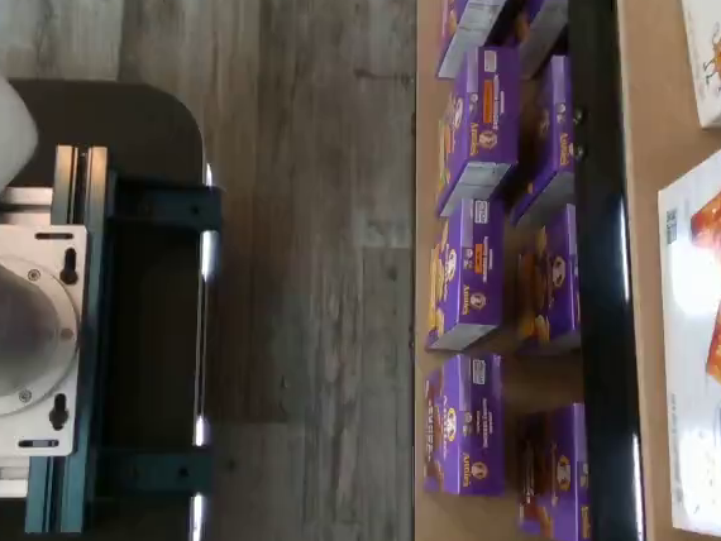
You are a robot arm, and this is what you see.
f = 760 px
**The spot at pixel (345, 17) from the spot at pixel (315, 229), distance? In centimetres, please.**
34.0 centimetres or so.

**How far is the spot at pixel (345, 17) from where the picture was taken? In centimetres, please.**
117.1 centimetres or so.

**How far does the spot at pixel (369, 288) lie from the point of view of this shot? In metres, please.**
The depth is 1.066 metres.

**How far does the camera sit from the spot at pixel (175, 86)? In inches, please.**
Close to 44.2 inches.

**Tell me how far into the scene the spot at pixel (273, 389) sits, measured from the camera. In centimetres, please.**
About 102.0 centimetres from the camera.

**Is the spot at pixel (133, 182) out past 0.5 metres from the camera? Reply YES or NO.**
YES

